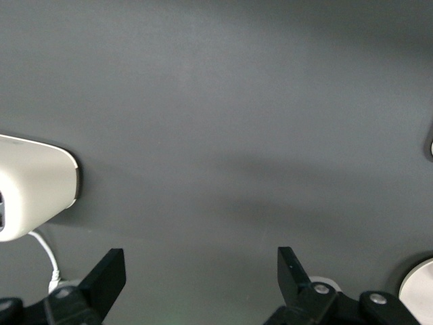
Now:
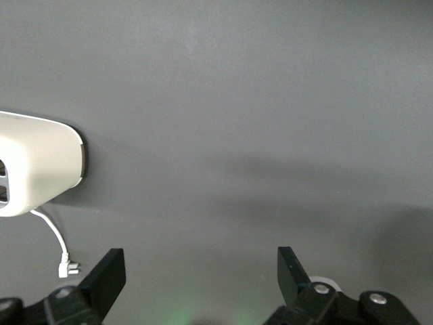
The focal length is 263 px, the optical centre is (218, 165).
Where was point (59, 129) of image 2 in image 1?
[55, 154]
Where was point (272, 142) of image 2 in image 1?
[259, 170]
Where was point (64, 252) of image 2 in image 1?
[55, 270]
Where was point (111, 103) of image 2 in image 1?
[106, 130]
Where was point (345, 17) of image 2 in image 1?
[327, 58]
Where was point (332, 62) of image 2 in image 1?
[315, 98]
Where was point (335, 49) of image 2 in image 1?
[318, 87]
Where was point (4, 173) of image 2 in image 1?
[0, 200]
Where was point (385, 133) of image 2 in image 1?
[365, 164]
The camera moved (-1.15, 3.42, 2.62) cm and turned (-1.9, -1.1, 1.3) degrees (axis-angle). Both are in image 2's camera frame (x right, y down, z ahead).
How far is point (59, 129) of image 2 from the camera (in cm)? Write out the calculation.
Same point in image 1: (55, 154)
Lens distortion: small
With the camera's turn undone = (55, 154) rotated by (1.9, 1.1, -1.3) degrees = (61, 149)
Shift in y = 149 − 129 = 20 px
Pixels from centre = 149 − 165 = -16 px
Depth = (focal length × move down − pixels from centre × move ahead) ÷ shift = (263 × 3.42 − (-16) × 2.62) ÷ 20 = (899.46 − (-41.92)) ÷ 20 = 941.38 ÷ 20 = 47.1 cm
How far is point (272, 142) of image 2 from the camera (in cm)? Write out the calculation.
Same point in image 1: (259, 170)
Lens distortion: small
With the camera's turn undone = (259, 170) rotated by (1.9, 1.1, -1.3) degrees = (264, 160)
Shift in y = 160 − 142 = 18 px
Pixels from centre = 160 − 165 = -5 px
Depth = (focal length × move down − pixels from centre × move ahead) ÷ shift = (263 × 3.42 − (-5) × 2.62) ÷ 18 = (899.46 − (-13.1)) ÷ 18 = 912.56 ÷ 18 = 50.7 cm
